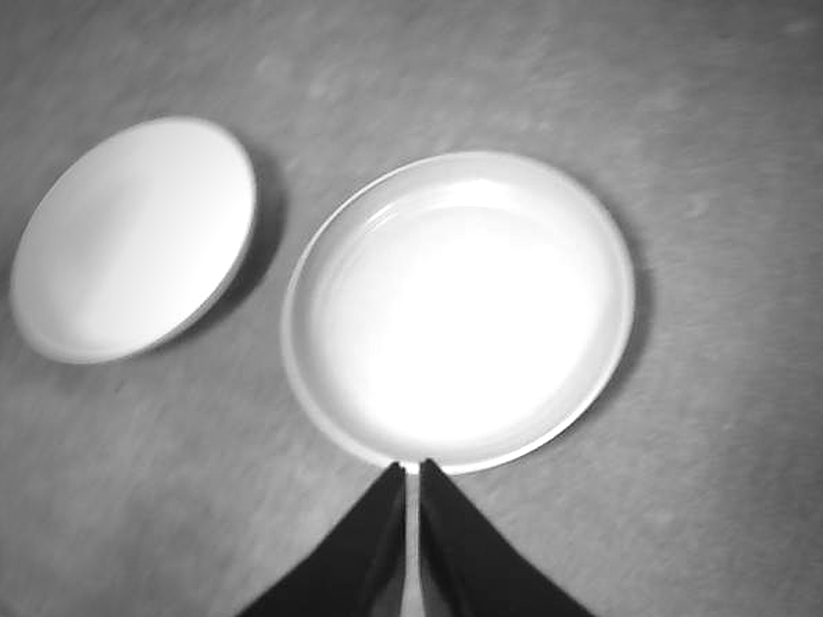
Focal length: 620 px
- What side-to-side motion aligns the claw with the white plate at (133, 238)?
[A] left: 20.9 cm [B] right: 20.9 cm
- A
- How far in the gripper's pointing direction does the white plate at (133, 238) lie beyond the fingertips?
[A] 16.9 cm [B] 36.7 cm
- B
